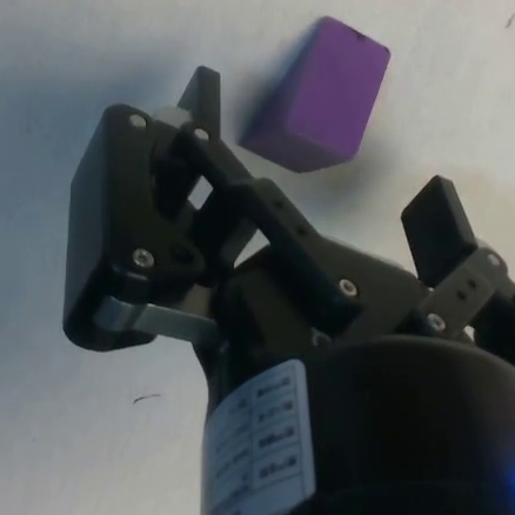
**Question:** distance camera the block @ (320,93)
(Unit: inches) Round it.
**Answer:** 9

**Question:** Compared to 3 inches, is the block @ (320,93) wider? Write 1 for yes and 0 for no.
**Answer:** 0

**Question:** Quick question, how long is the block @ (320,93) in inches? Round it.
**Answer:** 2

